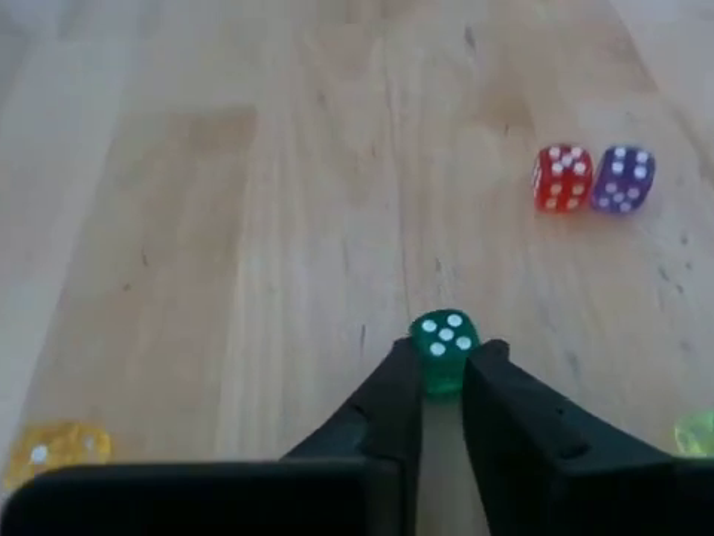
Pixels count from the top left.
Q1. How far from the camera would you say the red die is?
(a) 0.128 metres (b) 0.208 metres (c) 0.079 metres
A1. a

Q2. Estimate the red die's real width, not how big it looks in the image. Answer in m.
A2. 0.015 metres

